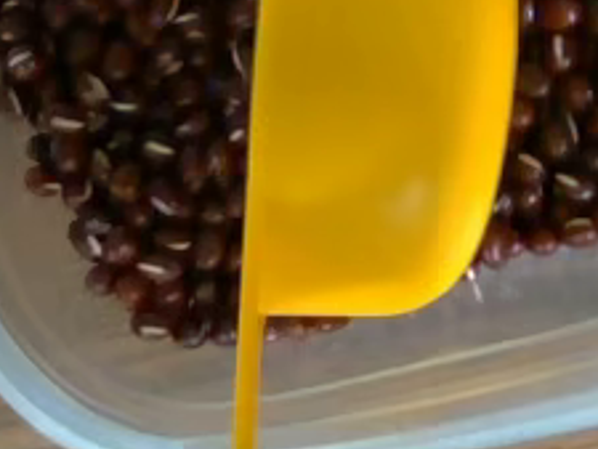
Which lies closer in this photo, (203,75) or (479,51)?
(479,51)

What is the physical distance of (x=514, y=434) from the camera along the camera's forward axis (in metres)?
0.11

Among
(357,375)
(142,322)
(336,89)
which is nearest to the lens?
(336,89)

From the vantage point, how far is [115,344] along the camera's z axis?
0.14 m

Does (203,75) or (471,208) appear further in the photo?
(203,75)

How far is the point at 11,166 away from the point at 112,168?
0.057 feet

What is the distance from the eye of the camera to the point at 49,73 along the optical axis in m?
0.14

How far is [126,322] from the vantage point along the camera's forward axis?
14.9cm

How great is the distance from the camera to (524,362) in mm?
111

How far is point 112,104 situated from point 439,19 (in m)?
0.07

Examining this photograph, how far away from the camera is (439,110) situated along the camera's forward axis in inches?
3.69

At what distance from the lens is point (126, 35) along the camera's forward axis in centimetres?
14.2

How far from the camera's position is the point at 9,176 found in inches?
5.68

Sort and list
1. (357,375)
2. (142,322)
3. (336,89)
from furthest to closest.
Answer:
(142,322) → (357,375) → (336,89)

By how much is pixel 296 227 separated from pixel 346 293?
1.0 cm

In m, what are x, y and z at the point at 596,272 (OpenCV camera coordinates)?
(0.046, 0.007, 0.135)

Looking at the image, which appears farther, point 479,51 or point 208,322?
point 208,322

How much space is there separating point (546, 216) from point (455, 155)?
0.05 meters

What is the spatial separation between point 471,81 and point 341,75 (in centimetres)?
1.4

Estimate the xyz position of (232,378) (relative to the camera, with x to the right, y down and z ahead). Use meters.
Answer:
(-0.011, 0.025, 0.141)

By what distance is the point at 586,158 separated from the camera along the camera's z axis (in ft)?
0.46

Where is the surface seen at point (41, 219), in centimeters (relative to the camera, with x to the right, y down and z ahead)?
(-4.4, -0.1, 14.7)
